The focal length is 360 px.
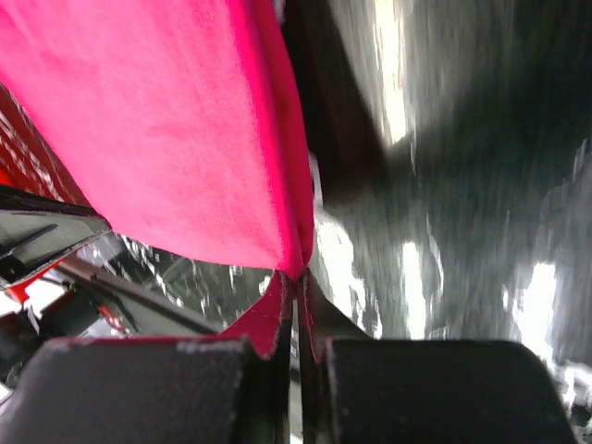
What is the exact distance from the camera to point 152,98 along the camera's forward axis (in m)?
0.158

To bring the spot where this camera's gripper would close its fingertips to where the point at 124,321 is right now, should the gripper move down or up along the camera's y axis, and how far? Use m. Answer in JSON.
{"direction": "down", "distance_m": 0.118}

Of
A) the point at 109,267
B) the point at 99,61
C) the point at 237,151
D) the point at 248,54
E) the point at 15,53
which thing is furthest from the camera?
the point at 109,267

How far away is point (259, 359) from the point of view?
0.132ft

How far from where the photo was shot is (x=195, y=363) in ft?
0.107

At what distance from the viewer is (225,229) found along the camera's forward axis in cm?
18.0

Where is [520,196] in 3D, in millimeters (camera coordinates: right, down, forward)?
(69, -9, 112)

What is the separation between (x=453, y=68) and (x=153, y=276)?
0.329 m

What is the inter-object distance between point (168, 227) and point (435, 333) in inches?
6.26

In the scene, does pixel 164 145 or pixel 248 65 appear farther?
pixel 164 145

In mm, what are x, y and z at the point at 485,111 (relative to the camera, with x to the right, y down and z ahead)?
(53, -33, 103)

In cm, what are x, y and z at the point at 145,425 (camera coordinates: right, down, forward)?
(-1.3, 1.6, 2.9)

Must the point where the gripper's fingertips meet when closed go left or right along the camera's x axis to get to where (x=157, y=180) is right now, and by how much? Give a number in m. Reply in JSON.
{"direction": "left", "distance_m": 0.075}

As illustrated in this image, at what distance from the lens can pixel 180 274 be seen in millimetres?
310

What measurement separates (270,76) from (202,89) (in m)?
0.034

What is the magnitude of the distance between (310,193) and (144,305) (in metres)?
0.371

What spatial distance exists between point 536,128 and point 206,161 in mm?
123

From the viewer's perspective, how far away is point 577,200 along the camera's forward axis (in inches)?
4.06

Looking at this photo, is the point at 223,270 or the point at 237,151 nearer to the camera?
the point at 237,151

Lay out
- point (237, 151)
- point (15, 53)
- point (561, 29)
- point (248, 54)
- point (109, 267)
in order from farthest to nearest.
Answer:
point (109, 267), point (15, 53), point (237, 151), point (248, 54), point (561, 29)

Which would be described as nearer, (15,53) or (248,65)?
(248,65)

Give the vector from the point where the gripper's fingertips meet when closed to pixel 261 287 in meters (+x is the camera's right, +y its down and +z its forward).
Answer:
(-0.024, 0.021, 0.092)

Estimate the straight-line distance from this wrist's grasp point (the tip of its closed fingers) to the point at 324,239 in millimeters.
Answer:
33

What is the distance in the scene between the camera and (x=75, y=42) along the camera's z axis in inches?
6.65

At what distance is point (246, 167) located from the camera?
0.146 metres

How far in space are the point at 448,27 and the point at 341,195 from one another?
0.074 meters

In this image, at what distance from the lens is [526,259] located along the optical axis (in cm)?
12.3
